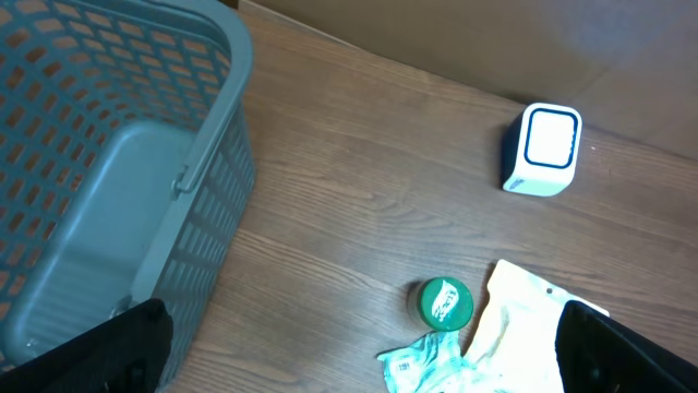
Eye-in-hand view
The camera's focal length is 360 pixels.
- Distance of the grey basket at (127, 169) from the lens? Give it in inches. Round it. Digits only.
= 21
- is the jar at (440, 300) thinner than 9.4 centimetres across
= yes
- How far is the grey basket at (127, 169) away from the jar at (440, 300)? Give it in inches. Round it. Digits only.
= 19
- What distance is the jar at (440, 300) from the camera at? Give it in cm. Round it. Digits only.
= 43
